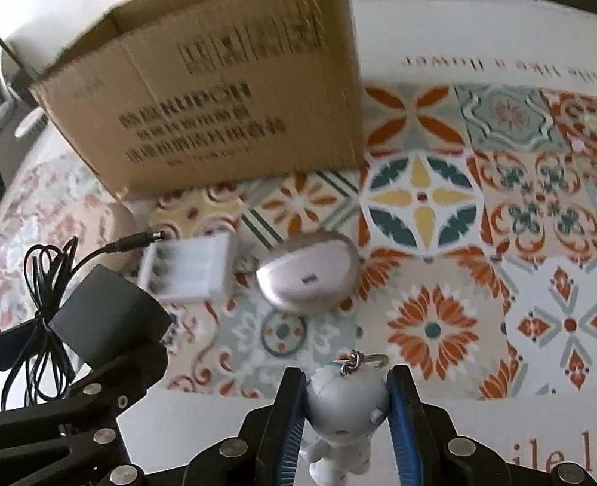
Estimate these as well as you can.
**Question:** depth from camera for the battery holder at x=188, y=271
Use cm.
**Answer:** about 26.0 cm

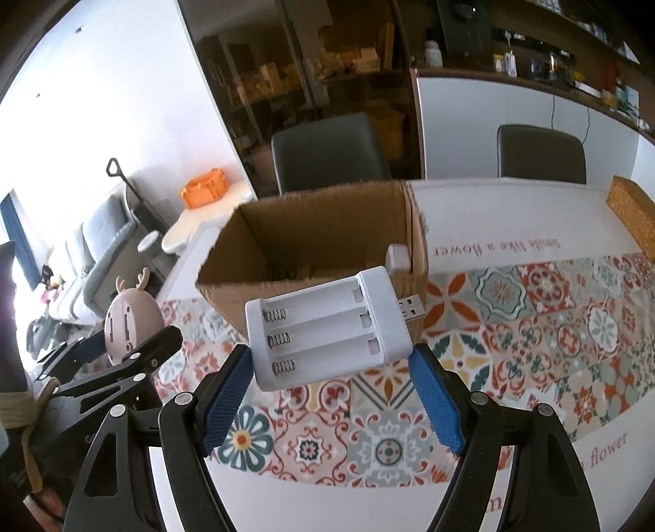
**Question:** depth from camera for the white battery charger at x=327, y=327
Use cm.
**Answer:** about 11.5 cm

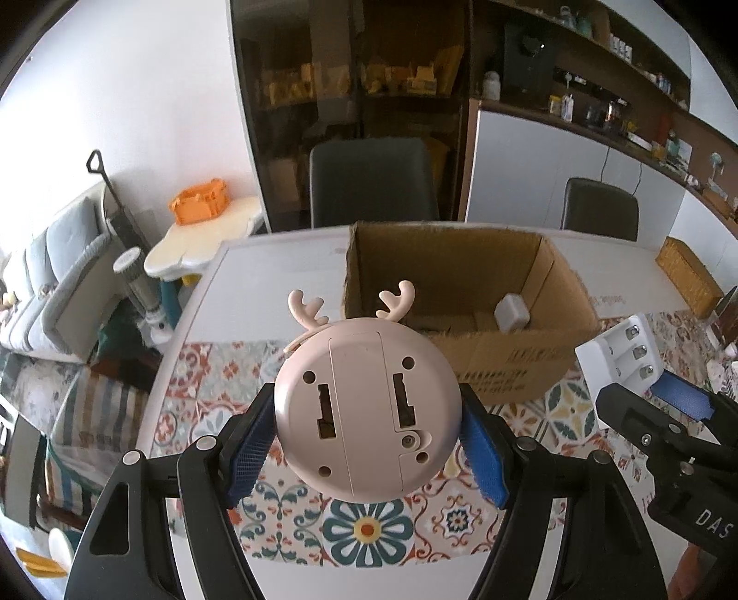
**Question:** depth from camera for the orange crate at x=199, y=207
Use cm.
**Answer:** about 117.8 cm

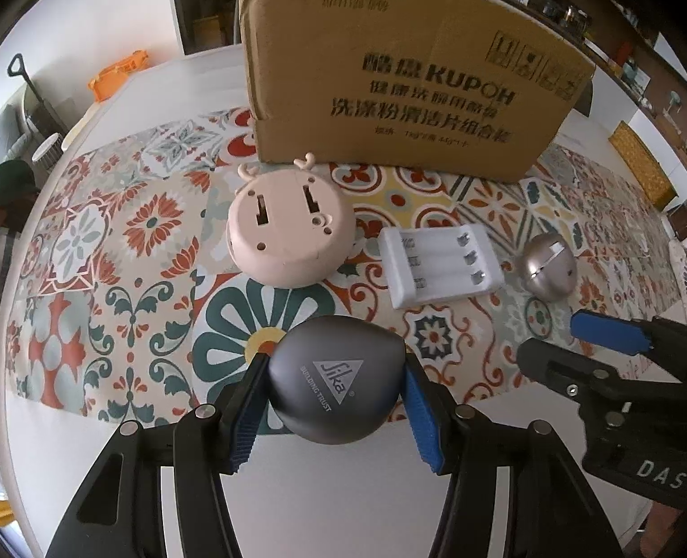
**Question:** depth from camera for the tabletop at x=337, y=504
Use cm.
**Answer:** about 10.7 cm

